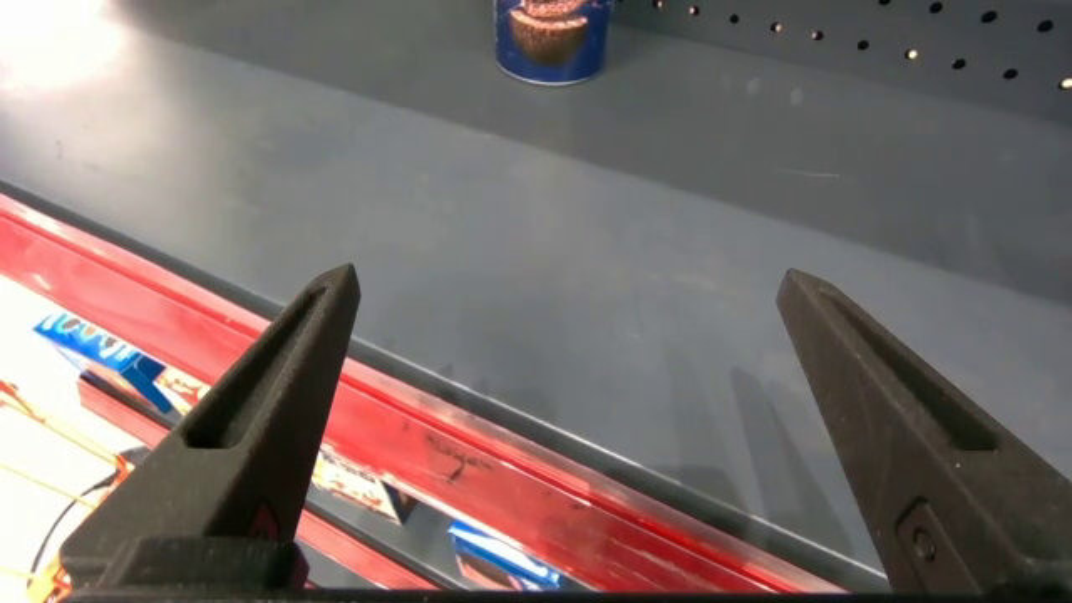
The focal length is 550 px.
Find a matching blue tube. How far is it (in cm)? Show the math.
Location: (550, 39)
Edges: (496, 42), (605, 42)
Size in pixels = 605 − 496 = 109 px
Real size ≈ 6.0 cm
Depth = focal length × real size / size in pixels = 550 × 6.0 / 109 = 30.3 cm
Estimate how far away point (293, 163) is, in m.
0.246
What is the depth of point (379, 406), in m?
0.180
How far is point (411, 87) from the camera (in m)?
0.283
